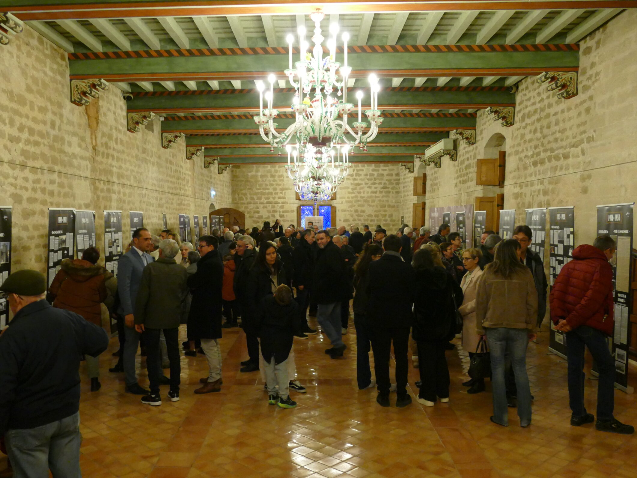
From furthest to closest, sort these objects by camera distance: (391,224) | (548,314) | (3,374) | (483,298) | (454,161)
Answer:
1. (391,224)
2. (454,161)
3. (548,314)
4. (483,298)
5. (3,374)

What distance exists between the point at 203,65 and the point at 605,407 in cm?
581

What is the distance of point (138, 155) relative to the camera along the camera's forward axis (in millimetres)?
9398

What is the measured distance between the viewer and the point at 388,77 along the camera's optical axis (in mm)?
6710

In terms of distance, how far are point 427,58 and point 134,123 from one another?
213 inches

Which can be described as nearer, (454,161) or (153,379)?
(153,379)

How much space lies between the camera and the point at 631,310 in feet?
16.9

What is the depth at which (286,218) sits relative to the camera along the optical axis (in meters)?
20.3

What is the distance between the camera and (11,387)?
204 cm

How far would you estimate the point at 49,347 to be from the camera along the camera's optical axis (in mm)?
2137

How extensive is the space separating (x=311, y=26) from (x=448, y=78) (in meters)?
3.29

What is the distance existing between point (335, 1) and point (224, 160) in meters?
13.5

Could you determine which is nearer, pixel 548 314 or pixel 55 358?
pixel 55 358

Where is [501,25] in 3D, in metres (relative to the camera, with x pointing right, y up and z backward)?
(2.21, 2.58, -6.03)

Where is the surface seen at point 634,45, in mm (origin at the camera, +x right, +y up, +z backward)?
(3501, 2150, -5597)

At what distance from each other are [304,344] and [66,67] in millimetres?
4958

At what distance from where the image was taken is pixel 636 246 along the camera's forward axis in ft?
17.9

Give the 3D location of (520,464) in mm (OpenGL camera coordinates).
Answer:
(1395, -1557, -3444)

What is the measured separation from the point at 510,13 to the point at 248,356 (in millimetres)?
5093

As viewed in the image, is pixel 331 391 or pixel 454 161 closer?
pixel 331 391

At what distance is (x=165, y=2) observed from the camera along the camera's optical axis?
170 inches

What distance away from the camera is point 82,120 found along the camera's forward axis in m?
6.99

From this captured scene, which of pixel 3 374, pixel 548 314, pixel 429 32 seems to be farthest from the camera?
pixel 548 314
